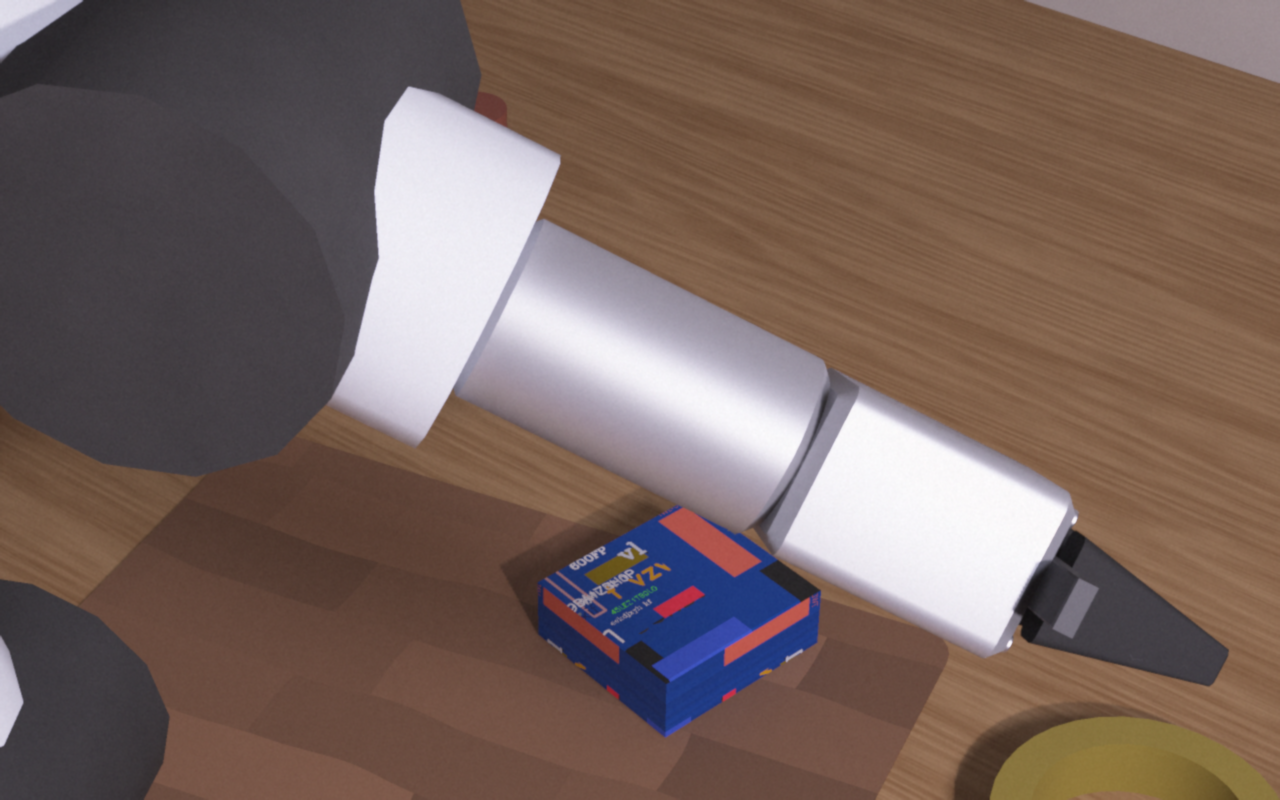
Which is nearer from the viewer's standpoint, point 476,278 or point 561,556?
point 476,278

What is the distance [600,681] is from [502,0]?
0.568m

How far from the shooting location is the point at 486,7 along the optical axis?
1345mm

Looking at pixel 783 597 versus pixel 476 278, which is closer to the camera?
pixel 476 278

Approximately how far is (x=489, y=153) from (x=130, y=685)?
27.2 cm

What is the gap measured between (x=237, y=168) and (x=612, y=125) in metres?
0.780

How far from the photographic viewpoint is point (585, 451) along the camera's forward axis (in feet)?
1.769

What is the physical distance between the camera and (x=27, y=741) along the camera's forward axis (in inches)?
26.67

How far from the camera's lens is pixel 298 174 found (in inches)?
18.79

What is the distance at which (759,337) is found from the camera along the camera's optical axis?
0.541 metres

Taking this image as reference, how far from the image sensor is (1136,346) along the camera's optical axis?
108.5 centimetres

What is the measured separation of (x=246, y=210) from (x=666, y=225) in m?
0.696

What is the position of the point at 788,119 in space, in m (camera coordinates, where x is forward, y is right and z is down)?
(1.248, 0.078, -0.148)

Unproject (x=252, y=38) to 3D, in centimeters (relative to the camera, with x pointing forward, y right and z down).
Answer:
(49.3, -8.1, -7.5)

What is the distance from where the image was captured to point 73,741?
27.21 inches

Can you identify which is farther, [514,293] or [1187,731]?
[1187,731]

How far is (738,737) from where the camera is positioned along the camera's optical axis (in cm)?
87.9
